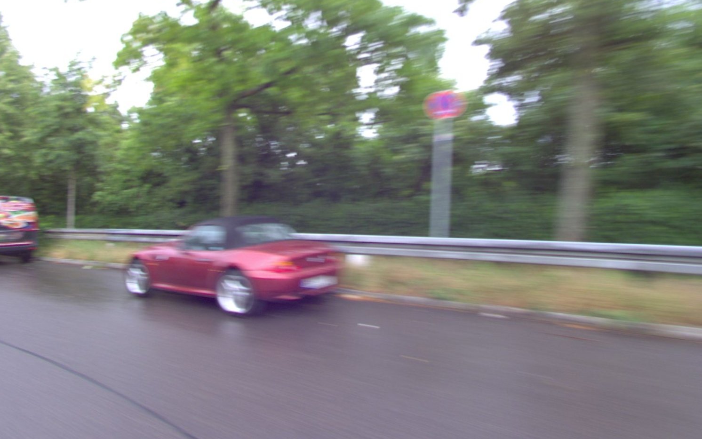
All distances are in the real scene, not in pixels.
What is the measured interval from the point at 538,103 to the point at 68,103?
13018 mm

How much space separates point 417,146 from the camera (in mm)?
12135

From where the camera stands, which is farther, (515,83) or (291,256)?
(515,83)

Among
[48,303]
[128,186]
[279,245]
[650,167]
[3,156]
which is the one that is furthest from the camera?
[128,186]

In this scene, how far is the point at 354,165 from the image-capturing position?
12.9 meters

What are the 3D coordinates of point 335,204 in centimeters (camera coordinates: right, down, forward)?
(-45, -40, 1314)

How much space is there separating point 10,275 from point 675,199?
14029mm

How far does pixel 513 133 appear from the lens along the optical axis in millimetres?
10542

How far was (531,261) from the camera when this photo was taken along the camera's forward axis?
21.3 feet

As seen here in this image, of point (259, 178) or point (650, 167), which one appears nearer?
point (650, 167)

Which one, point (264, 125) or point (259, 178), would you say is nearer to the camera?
point (259, 178)

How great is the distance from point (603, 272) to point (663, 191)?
162 inches

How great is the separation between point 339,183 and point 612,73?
325 inches

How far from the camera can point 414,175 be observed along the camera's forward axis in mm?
14234

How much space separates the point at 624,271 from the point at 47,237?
15.2 meters

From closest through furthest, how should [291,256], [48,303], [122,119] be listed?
[291,256] < [48,303] < [122,119]

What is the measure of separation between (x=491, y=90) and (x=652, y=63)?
2503 millimetres

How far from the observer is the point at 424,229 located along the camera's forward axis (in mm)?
11474

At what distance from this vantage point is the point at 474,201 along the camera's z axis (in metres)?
10.9

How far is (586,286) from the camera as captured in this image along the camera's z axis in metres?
5.88

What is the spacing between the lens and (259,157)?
16329mm

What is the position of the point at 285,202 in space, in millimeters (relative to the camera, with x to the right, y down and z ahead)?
(-2067, -525, 14628)

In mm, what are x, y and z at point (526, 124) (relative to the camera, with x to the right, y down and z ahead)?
(4149, -2198, 11437)
